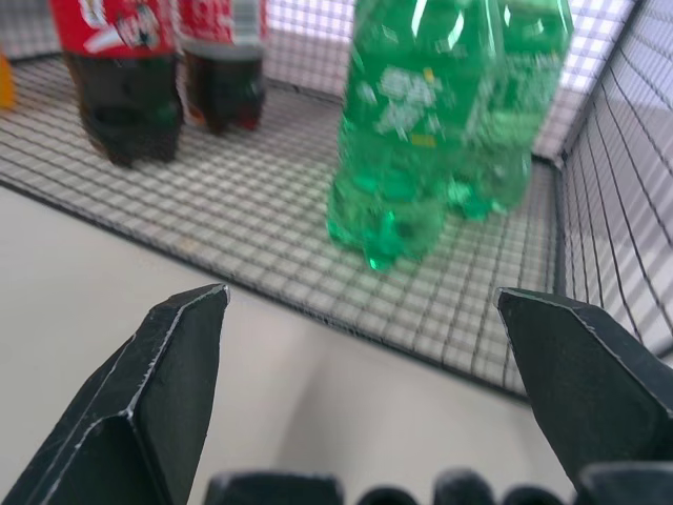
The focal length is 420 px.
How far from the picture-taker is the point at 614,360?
0.07 meters

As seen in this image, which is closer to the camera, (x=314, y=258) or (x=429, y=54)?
(x=429, y=54)

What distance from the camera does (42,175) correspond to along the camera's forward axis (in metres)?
0.25

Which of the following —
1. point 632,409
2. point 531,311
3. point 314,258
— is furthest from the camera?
point 314,258

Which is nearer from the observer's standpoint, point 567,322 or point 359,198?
point 567,322

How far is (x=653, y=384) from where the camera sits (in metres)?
0.06

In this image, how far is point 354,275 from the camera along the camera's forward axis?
0.22 metres

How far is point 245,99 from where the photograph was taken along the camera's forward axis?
0.32m

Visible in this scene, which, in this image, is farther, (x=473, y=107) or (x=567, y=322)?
(x=473, y=107)

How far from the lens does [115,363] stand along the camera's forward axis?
2.55 inches

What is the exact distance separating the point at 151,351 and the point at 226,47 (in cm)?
27.4

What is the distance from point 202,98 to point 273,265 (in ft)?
0.54

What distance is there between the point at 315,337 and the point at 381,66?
4.53 inches

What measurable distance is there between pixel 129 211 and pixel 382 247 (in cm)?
14.3

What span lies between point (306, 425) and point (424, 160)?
12.1cm

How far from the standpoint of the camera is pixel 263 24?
30.3 centimetres

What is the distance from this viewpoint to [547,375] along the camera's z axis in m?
0.08

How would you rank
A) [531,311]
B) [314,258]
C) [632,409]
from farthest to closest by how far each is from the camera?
[314,258] → [531,311] → [632,409]

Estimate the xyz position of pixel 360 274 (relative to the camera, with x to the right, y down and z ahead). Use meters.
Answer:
(0.015, 0.010, 0.217)

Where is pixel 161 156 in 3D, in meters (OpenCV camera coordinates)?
(-0.113, -0.065, 0.274)

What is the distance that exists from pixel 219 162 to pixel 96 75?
0.299 feet

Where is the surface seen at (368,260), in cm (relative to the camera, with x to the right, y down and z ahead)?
(2.0, 0.3, 22.5)

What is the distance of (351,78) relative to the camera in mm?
177
